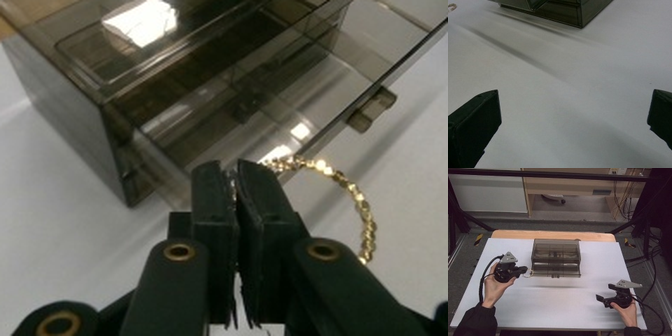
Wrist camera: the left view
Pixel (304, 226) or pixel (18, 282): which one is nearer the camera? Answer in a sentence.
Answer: Comparing pixel (304, 226) with pixel (18, 282), the nearer to the camera is pixel (304, 226).
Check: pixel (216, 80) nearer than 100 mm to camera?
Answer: Nope
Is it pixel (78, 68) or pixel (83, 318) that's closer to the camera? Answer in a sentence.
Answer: Of pixel (83, 318) and pixel (78, 68), the one nearer the lens is pixel (83, 318).
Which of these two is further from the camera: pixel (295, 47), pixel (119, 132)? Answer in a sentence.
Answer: Of pixel (295, 47) and pixel (119, 132), the more distant from the viewpoint is pixel (295, 47).
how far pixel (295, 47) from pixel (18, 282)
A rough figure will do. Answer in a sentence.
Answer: The vector from pixel (295, 47) to pixel (18, 282) has a length of 246 mm.
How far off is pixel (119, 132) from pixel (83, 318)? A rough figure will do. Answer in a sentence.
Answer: distance from pixel (83, 318) to pixel (119, 132) is roughly 134 mm
